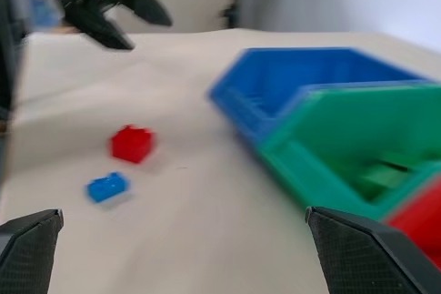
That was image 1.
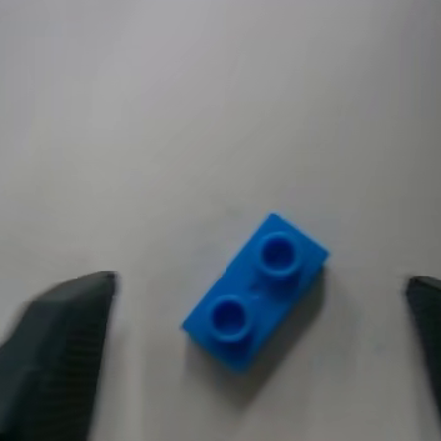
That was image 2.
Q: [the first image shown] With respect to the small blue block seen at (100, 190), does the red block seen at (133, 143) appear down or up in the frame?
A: up
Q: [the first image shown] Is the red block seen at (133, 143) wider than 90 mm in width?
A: No.
